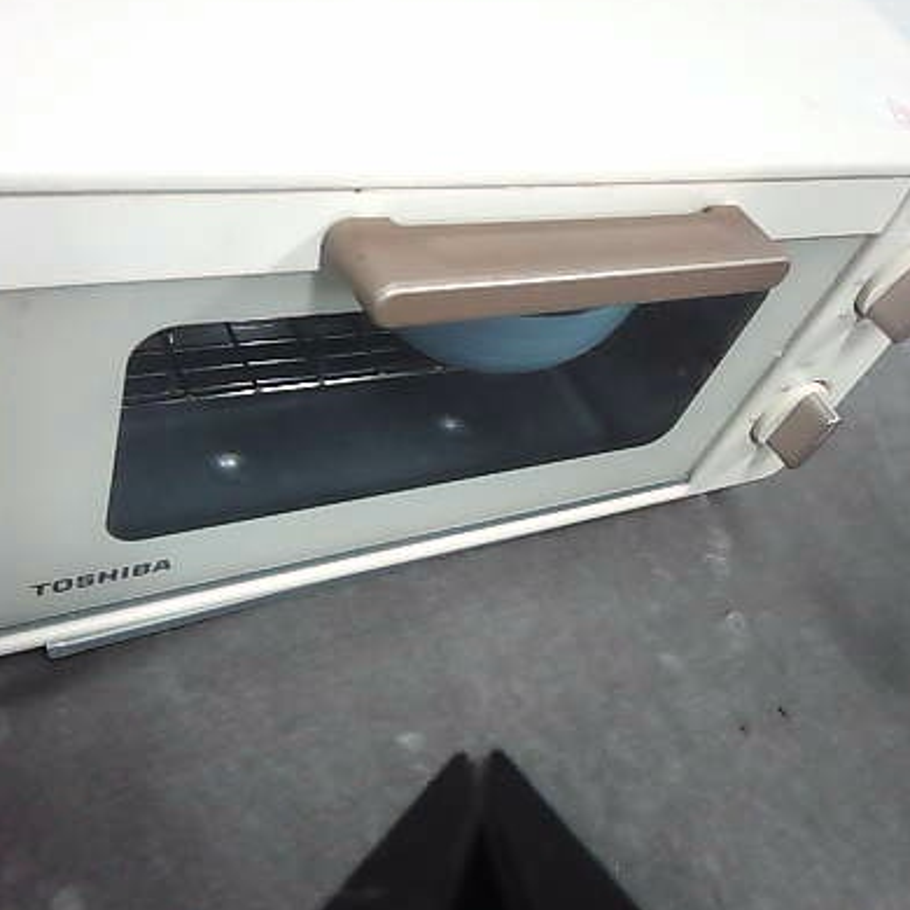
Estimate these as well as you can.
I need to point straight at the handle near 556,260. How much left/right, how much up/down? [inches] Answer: right by 0.7; up by 1.6
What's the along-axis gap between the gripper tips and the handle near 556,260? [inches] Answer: 6.5
